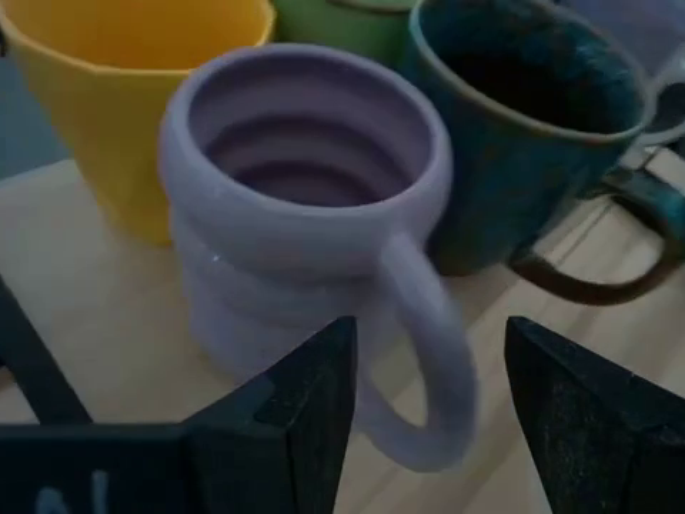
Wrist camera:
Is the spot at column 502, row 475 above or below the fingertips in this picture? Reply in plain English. The spot at column 502, row 475 appears below the fingertips in the picture.
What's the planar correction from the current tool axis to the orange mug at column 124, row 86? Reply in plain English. In the gripper's own frame, pointing the fingers straight at the orange mug at column 124, row 86 calls for a shift of 9.3 centimetres left and 5.8 centimetres up.
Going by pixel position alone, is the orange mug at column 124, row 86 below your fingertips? No.
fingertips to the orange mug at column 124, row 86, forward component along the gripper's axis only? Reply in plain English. Projected onto the approach axis, the distance from the fingertips to the orange mug at column 124, row 86 comes to 5.2 centimetres.
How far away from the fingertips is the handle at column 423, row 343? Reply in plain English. Right now, the handle at column 423, row 343 is 0.6 centimetres from the gripper tips.
